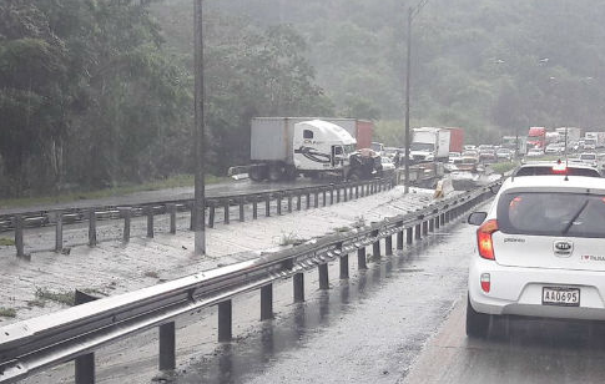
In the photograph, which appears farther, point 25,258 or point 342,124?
point 342,124

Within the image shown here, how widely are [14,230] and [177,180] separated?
124 feet

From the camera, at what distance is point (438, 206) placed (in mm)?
28829

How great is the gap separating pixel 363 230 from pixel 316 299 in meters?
3.54

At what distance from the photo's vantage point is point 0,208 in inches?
1391

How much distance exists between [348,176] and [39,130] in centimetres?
2299

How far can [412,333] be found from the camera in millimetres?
11484

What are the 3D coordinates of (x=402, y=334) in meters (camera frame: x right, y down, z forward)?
(1.05, 1.51, 11.37)

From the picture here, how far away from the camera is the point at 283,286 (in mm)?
16599

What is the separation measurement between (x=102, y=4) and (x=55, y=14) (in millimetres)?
5837

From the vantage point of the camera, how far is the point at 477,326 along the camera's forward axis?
11.1m

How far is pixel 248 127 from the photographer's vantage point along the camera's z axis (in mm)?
70143

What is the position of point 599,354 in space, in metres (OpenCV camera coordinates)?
(2.86, 1.57, 10.44)

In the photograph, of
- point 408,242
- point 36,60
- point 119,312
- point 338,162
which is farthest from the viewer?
point 338,162

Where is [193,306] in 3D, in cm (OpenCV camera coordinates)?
(-98, 104, 975)

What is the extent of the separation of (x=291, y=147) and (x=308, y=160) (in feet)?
4.75

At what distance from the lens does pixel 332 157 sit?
56.9m

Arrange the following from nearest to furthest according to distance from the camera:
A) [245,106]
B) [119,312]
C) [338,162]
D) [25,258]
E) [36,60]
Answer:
[119,312], [25,258], [36,60], [338,162], [245,106]

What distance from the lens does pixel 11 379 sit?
6.67 meters

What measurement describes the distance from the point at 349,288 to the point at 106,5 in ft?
113

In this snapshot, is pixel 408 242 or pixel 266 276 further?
pixel 408 242

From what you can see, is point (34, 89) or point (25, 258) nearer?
point (25, 258)

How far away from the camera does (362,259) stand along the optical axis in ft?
59.5
